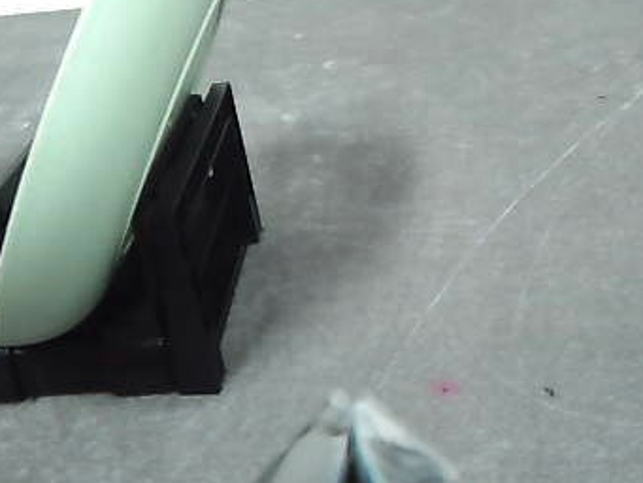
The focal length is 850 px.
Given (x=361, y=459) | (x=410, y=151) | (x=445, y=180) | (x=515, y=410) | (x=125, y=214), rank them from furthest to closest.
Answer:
(x=410, y=151), (x=445, y=180), (x=515, y=410), (x=125, y=214), (x=361, y=459)

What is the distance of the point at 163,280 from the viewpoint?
0.30 meters

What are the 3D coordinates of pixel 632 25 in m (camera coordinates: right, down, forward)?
(0.209, -0.145, 0.569)

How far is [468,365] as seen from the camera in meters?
0.31

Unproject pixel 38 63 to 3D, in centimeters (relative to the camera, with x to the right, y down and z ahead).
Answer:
(-21.7, -13.7, 66.6)

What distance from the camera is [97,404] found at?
0.33 metres

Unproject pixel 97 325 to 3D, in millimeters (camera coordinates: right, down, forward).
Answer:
(-84, 32, 322)

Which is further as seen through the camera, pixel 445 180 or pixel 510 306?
pixel 445 180

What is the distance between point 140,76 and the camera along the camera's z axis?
0.24 meters

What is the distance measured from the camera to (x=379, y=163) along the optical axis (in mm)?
458

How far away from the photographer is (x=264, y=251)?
1.308ft

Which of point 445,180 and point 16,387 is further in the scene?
point 445,180

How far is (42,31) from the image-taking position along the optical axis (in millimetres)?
732

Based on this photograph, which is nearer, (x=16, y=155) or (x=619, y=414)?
(x=619, y=414)

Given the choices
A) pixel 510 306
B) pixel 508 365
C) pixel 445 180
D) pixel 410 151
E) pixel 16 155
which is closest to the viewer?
pixel 508 365

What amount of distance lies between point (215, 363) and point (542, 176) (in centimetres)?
19.7

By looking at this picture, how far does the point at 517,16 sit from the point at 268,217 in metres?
0.29

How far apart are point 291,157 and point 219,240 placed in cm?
13.7

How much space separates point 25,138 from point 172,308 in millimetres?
294

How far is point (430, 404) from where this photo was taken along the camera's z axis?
0.979 ft

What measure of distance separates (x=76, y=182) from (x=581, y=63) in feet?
1.26

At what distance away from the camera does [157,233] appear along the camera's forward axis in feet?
0.94

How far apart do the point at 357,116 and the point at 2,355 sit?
263mm
